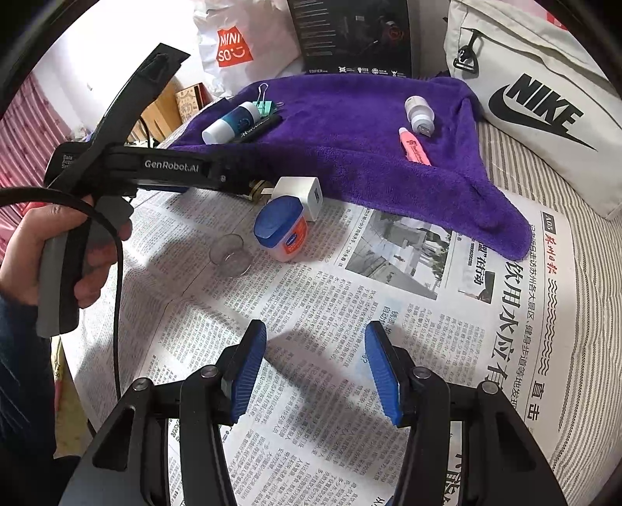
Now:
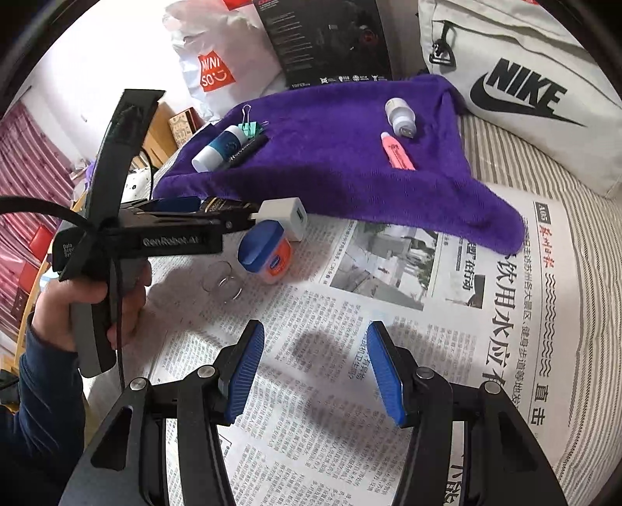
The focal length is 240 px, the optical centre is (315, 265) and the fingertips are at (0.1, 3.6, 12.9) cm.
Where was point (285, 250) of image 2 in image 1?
[301, 228]
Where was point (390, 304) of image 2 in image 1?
[404, 292]
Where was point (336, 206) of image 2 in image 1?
[352, 191]
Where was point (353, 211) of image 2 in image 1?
[369, 199]
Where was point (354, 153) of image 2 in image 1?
[371, 144]
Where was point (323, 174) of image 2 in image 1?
[340, 159]
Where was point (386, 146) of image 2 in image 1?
[404, 140]
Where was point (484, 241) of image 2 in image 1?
[493, 244]
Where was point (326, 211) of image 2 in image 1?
[342, 195]
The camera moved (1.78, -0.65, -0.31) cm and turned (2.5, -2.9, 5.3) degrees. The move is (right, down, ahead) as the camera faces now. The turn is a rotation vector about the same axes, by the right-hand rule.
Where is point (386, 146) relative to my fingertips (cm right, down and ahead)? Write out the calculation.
Same point in image 1: (404, 140)
Lens distortion: too large to triangulate
Depth by eye ≈ 19.0 cm
Right of the camera ≈ 6.3 cm
Down from the camera ≈ -10.7 cm
Offset = (right, down, depth) − fingertips = (6.3, -10.7, 19.0) − (0.1, 3.6, 12.9) = (6.2, -14.3, 6.1) cm
Would closing now pinch that exact spot? no
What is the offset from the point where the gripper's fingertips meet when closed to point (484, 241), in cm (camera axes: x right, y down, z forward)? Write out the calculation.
Same point in image 1: (493, 244)
Lens distortion: too large to triangulate
Depth by eye ≈ 12.6 cm
Right of the camera ≈ 10.9 cm
Down from the camera ≈ -1.5 cm
Offset = (right, down, depth) − fingertips = (10.9, -1.5, 12.6) − (0.1, 3.6, 12.9) = (10.8, -5.1, -0.3) cm
Would closing now pinch that exact spot? no
